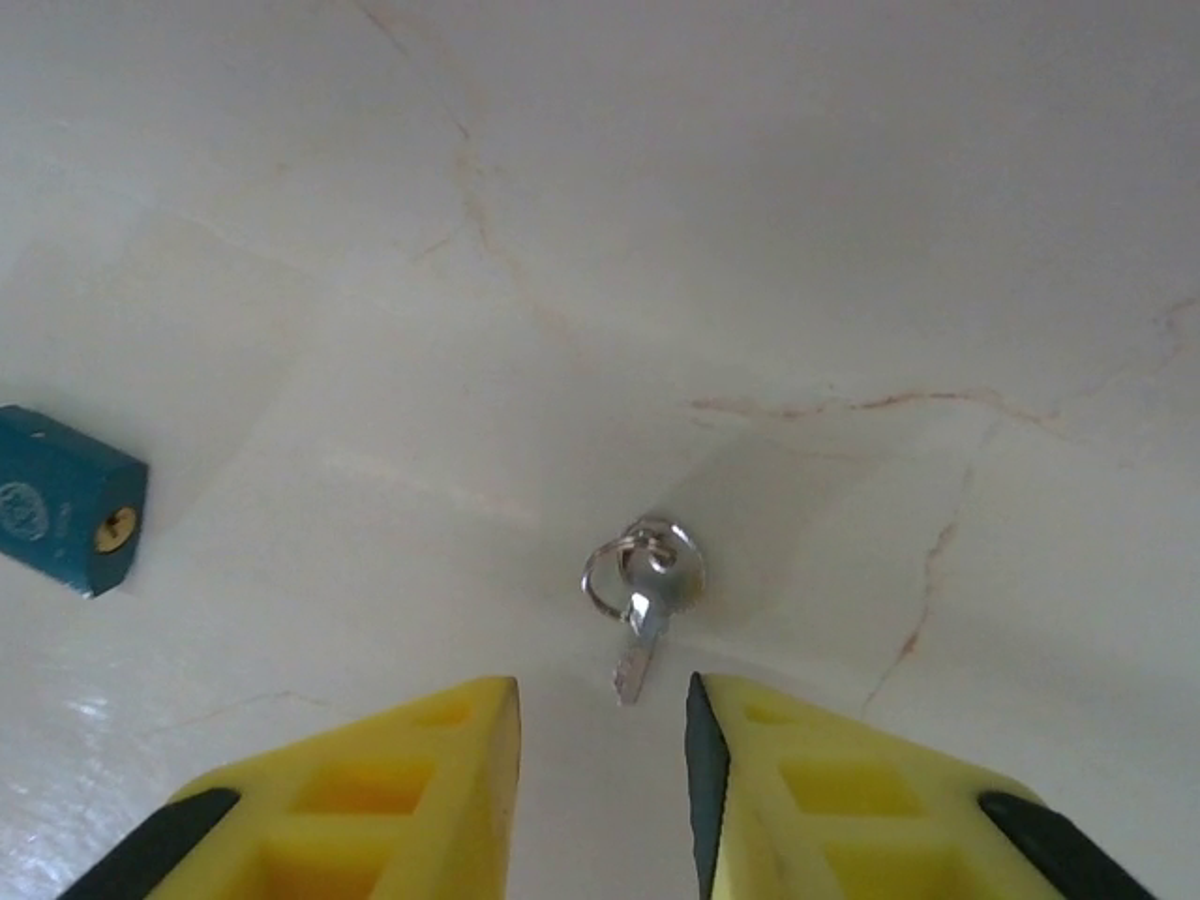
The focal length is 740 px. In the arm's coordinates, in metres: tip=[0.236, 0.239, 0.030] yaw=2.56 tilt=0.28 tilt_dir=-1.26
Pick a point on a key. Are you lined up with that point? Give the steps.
Key: at (644, 597)
Where the gripper would land: (631, 643)
Gap right in the image ≈ 0.002 m
Gap up in the image ≈ 0.008 m
Image right, in the arm's axes = (cos(yaw), sin(yaw)) = (cos(2.56), sin(2.56)) = (-0.836, 0.549)
Image up, in the arm's axes = (-sin(yaw), cos(yaw)) = (-0.549, -0.836)
Move = gap right · image right + gap up · image up = 0.002 · (-0.836, 0.549) + 0.008 · (-0.549, -0.836) = (-0.006, -0.006) m
New position = tip + move = (0.236, 0.239) + (-0.006, -0.006) = (0.230, 0.233) m
Length of the move = √((-0.006)² + (-0.006)²) = 0.008 m
Lined up (within 0.02 m)? 0.008 < 0.02, so yes
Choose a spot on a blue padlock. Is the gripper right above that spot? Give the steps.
Blue padlock: at (66, 501)
Where the gripper would land: (631, 643)
Gap right in the image ≈ -0.089 m
Gap up in the image ≈ 0.018 m
Image right, in the arm's axes = (cos(yaw), sin(yaw)) = (cos(2.56), sin(2.56)) = (-0.836, 0.549)
Image up, in the arm's axes = (-sin(yaw), cos(yaw)) = (-0.549, -0.836)
Move = gap right · image right + gap up · image up = -0.089 · (-0.836, 0.549) + 0.018 · (-0.549, -0.836) = (0.065, -0.064) m
New position = tip + move = (0.236, 0.239) + (0.065, -0.064) = (0.301, 0.175) m
Length of the move = √(0.065² + (-0.064)²) = 0.091 m
Lined up (within 0.02 m)? 0.091 ≥ 0.02, so no
